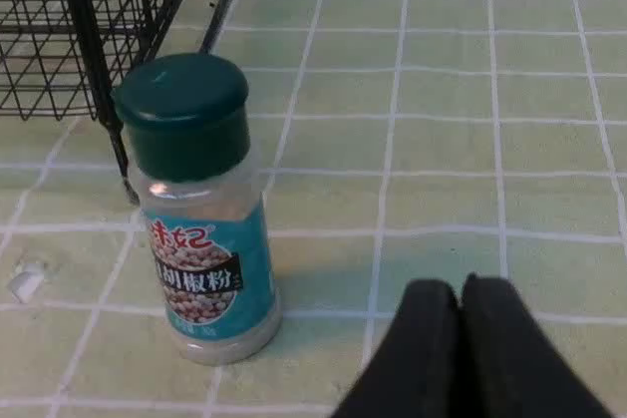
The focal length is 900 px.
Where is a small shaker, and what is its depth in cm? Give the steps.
Pixel: (202, 205)
Opposite edges: (145, 220), (262, 196)
Apparent size = √((262 − 145)² + (220 − 196)²) = 119 px
Real size ≈ 3.5 cm
Depth = focal length × real size ÷ apparent size = 900 × 3.5 ÷ 119 = 26.5 cm
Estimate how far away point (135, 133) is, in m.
0.25
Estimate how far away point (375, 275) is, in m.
0.34
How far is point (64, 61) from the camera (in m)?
0.46
